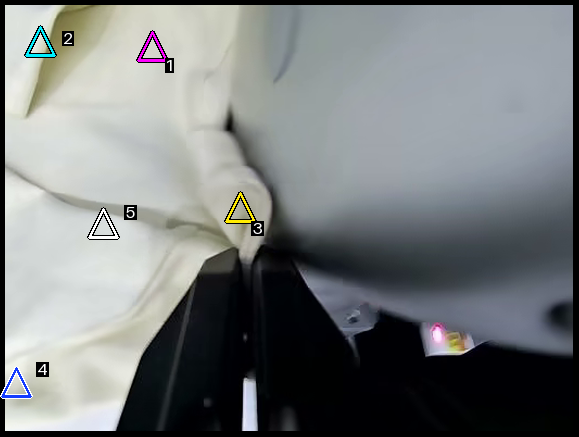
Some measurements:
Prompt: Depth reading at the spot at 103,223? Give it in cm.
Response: 11.8 centimeters.

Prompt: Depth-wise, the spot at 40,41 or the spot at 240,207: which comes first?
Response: The spot at 240,207.

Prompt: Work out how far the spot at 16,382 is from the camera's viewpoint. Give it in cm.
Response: 11.6 centimeters.

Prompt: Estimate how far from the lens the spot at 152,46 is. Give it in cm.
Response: 13.5 centimeters.

